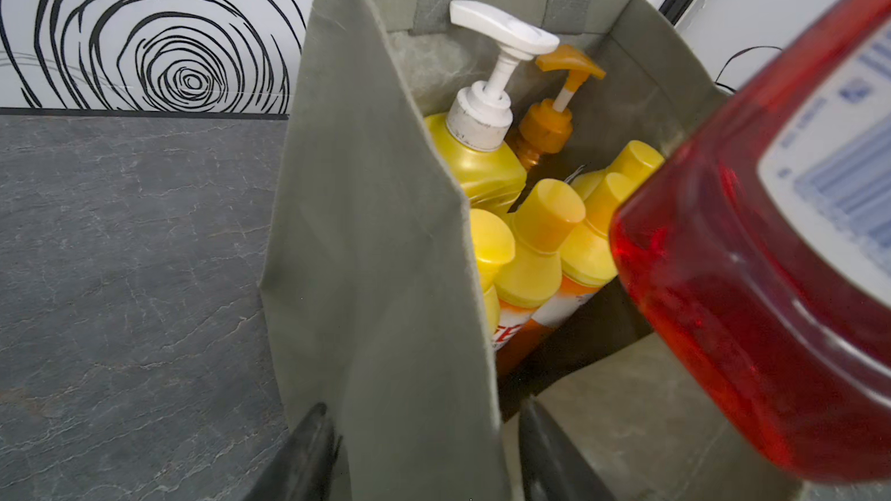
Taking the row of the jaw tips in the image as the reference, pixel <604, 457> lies below it.
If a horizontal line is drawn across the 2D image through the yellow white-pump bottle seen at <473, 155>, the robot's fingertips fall below it.
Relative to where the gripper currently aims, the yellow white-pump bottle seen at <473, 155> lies 2.8 centimetres right and 0.7 centimetres up.
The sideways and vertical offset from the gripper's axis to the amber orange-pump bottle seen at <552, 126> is 9.2 centimetres right and 0.4 centimetres up.
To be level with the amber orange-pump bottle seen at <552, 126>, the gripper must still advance 20.4 centimetres.
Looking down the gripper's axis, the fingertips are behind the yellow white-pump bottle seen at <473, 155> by 14.4 centimetres.
